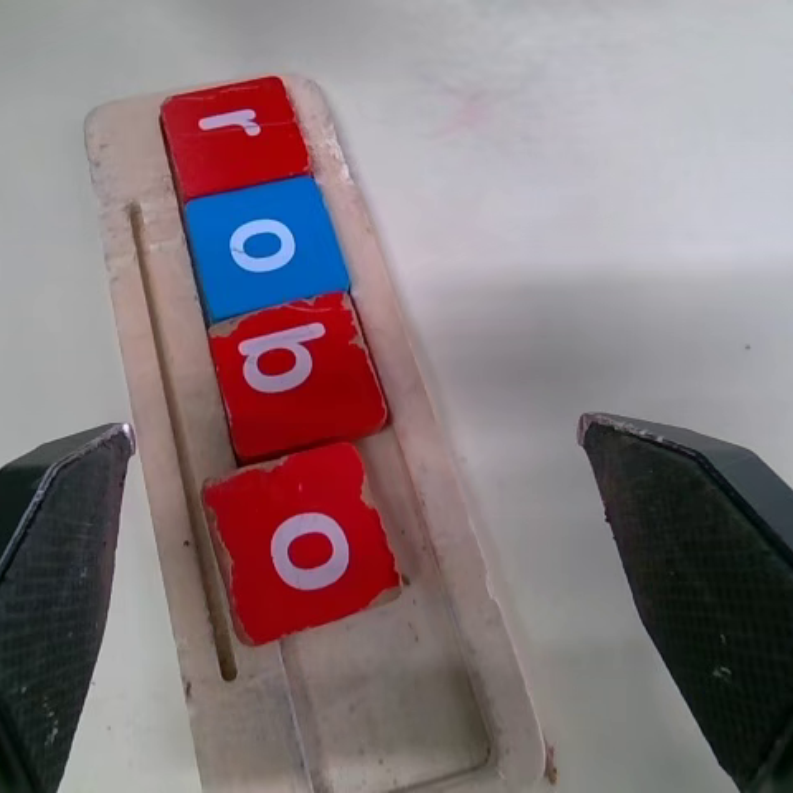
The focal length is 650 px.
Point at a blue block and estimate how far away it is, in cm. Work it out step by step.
Position in the image: (266, 248)
Opposite edges: (195, 263), (333, 229)
Apparent size = √((333 − 195)² + (263 − 229)²) = 142 px
Physical size ≈ 3.2 cm
Depth = focal length × physical size ÷ apparent size = 650 × 3.2 ÷ 142 = 14.6 cm
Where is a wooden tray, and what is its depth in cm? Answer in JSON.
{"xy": [402, 694], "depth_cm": 11.4}
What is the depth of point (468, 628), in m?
0.118
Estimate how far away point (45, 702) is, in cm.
6.7
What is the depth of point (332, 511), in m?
0.116
